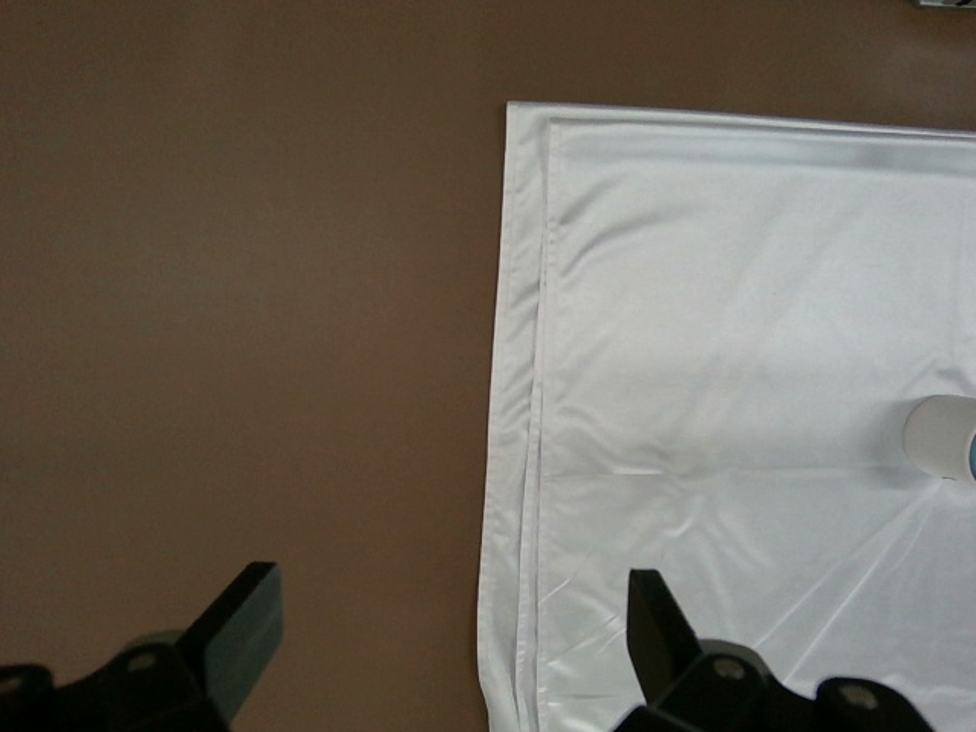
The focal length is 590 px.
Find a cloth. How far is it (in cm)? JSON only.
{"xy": [737, 296], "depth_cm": 60.2}
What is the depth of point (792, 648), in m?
0.645
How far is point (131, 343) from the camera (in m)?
0.576
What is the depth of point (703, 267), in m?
0.597
